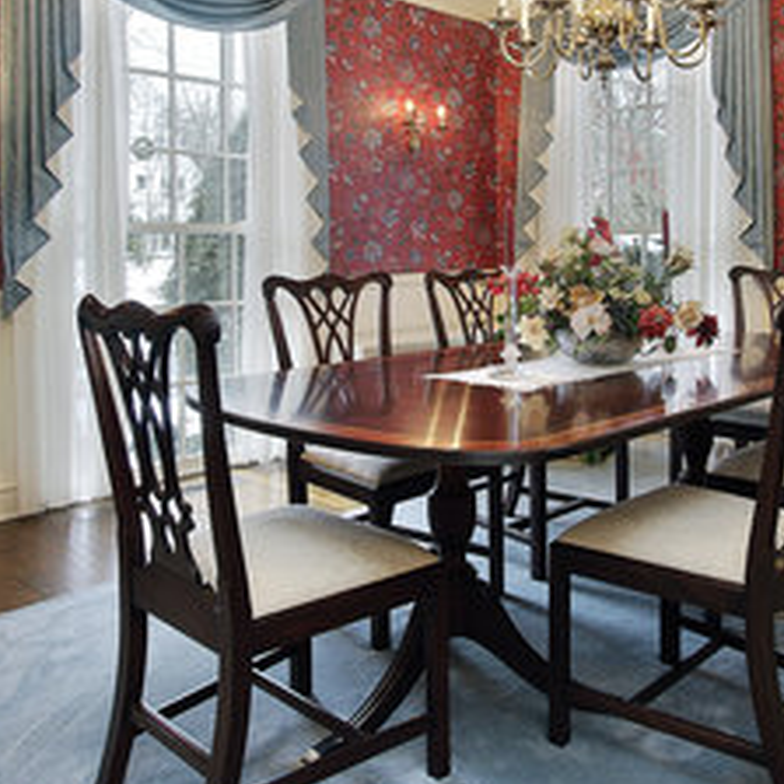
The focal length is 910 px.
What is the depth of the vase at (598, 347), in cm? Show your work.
Endpoints: (557, 344), (640, 348)
Physical size ≈ 22.9 cm
Size in pixels = √((640 - 557)² + (348 - 344)²) = 83 px
Depth = focal length · physical size / size in pixels = 910 · 22.9 / 83 = 251.1 cm
